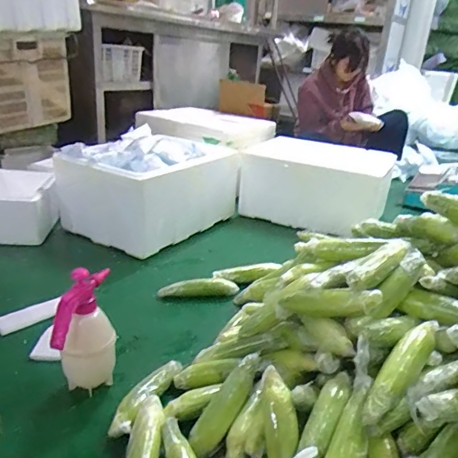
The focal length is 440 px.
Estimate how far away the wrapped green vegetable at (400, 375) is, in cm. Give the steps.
Endpoints: (432, 321), (365, 426)
Actual size ~ 21.7 cm
Size in the image = sqrt((432 - 365)**2 + (426 - 321)**2) = 125 px
Depth = focal length * actual size / size in the image = 440 * 21.7 / 125 = 76.4 cm
